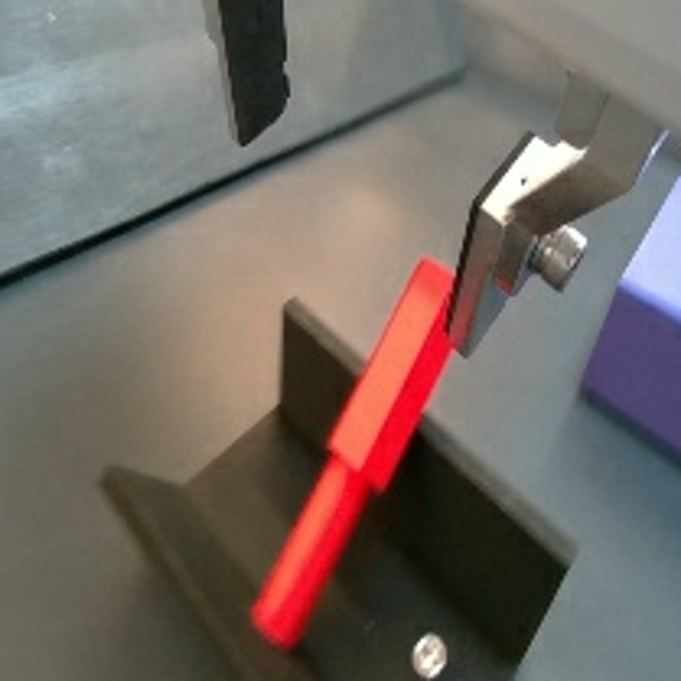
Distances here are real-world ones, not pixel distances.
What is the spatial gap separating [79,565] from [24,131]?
193 millimetres

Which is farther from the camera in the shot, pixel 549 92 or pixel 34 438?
pixel 549 92

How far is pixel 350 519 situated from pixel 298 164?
27.0cm

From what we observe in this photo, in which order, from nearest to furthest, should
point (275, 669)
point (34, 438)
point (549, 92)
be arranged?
point (275, 669)
point (34, 438)
point (549, 92)

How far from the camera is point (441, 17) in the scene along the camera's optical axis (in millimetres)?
540

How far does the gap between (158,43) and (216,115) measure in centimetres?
5.1

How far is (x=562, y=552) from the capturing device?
15.0 centimetres

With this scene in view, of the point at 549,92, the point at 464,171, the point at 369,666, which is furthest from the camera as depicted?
the point at 549,92

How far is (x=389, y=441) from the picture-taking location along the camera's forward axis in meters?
0.158

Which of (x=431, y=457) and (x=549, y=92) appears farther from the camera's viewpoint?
(x=549, y=92)

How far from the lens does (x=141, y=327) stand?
258mm

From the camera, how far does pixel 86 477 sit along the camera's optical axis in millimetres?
202

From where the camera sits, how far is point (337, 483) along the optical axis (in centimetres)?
15.8

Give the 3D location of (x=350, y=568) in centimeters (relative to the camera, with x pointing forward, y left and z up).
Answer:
(18.5, -0.3, -6.2)

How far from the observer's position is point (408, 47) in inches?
19.61

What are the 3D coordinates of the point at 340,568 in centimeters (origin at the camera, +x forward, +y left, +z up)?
(18.5, 0.0, -6.1)

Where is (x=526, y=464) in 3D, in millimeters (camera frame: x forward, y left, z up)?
(235, -84, -42)

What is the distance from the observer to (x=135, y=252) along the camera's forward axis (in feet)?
0.968

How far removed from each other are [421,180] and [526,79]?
0.691 ft

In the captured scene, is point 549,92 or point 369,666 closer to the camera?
point 369,666

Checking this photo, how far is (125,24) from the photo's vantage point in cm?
31.9

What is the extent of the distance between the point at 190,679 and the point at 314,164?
0.291 metres

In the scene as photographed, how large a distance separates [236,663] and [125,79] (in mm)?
283
